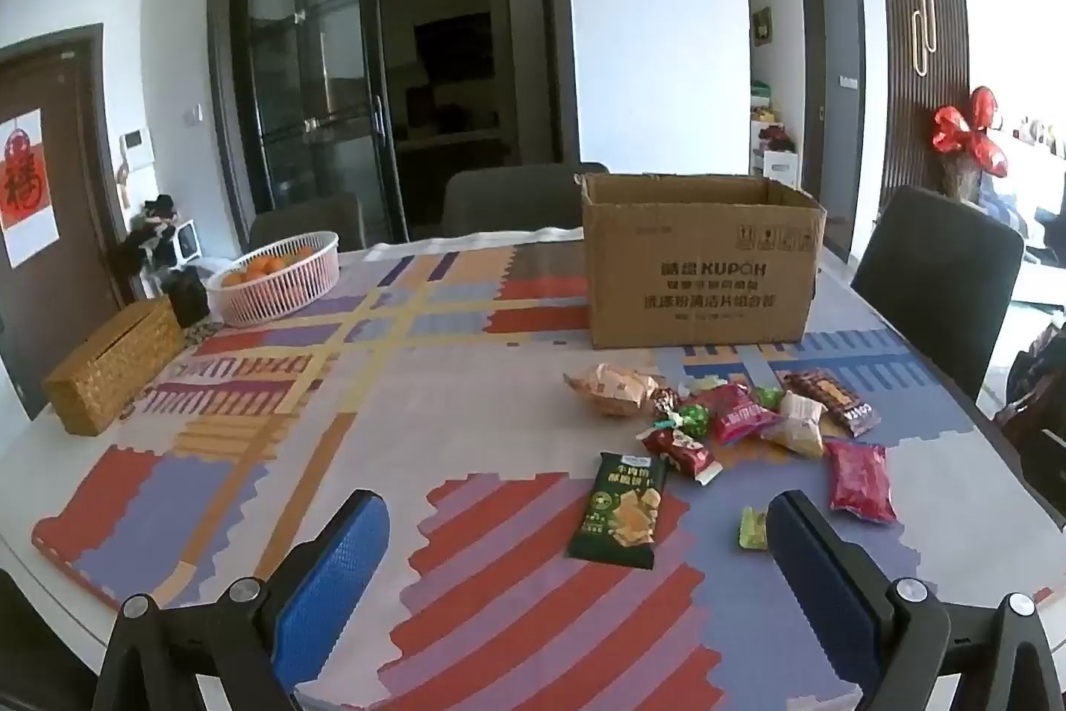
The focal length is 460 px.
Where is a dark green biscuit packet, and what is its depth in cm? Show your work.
Position in the image: (618, 527)
Edges: (587, 504), (657, 513)
Span in pixels = √((657 − 587)² + (513 − 504)²) = 71 px
True span ≈ 4.5 cm
Depth = focal length × true span / span in pixels = 460 × 4.5 / 71 = 29.2 cm
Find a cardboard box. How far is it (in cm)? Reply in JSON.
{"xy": [688, 258], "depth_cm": 40.0}
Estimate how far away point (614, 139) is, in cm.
141.2
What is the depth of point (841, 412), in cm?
33.7
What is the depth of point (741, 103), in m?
1.317
